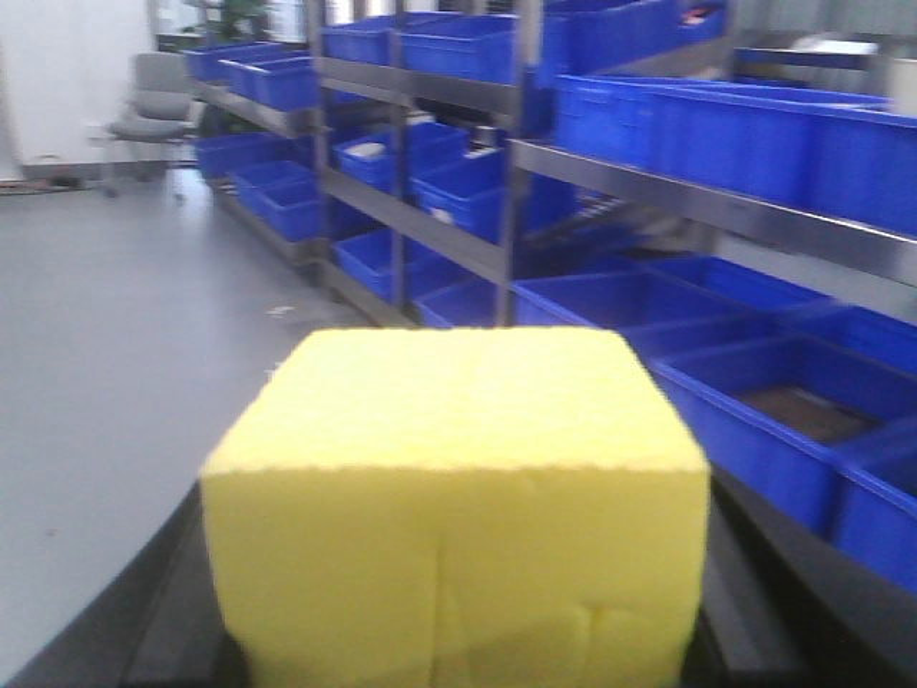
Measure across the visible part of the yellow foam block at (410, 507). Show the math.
Actual size ≈ 5.5 cm
Opposite edges: (202, 507), (708, 507)
Apparent size = 708 - 202 = 506 px
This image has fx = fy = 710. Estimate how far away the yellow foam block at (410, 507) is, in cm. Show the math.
Distance = focal length · actual size / apparent size = 710 · 5.5 / 506 = 7.7 cm
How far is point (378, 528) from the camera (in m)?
0.08
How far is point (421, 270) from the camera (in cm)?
236.9
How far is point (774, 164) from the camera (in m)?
1.18
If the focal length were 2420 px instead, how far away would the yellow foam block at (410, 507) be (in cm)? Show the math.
Distance = focal length · actual size / apparent size = 2420 · 5.5 / 506 = 26.3 cm
